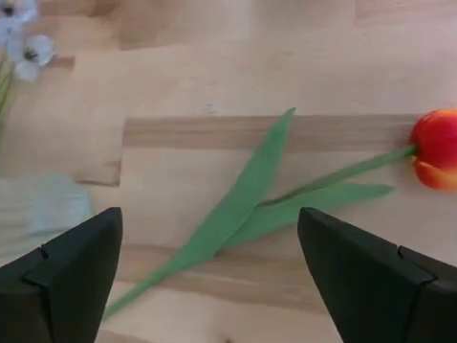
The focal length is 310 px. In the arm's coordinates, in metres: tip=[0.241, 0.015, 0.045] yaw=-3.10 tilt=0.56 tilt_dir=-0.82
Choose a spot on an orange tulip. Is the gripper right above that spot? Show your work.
Orange tulip: pixel (456, 148)
Where the gripper would land: (252, 209)
Gap right in the image: about 0.084 m
Gap up in the image: about 0.027 m
Image right, in the arm's axes = (cos(yaw), sin(yaw)) = (cos(-3.10), sin(-3.10)) = (-0.999, -0.042)
Image up, in the arm's axes = (-sin(yaw), cos(yaw)) = (0.042, -0.999)
Move = gap right * image right + gap up * image up = 0.084 * (-0.999, -0.042) + 0.027 * (0.042, -0.999) = (-0.083, -0.031) m
New position = tip + move = (0.241, 0.015) + (-0.083, -0.031) = (0.158, -0.016) m
Distance to move = sqrt((-0.083)^2 + (-0.031)^2) = 0.089 m
Lined up (within 0.02 m)? 0.089 >= 0.02, so no
